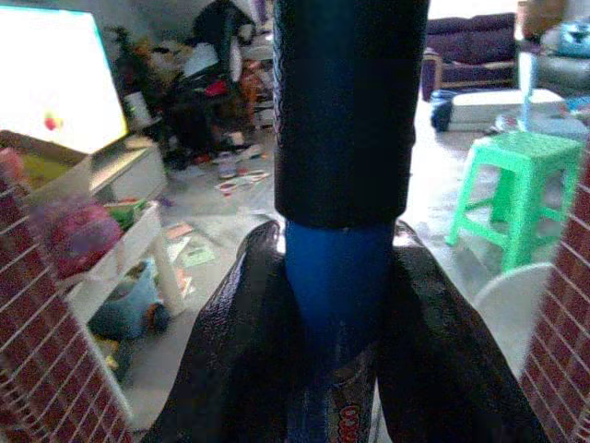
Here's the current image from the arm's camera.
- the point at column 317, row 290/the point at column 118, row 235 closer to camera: the point at column 317, row 290
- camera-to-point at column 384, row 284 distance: 68 mm
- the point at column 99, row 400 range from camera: 765 mm
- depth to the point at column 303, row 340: 70 mm
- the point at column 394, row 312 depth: 66 mm
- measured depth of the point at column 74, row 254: 831 mm
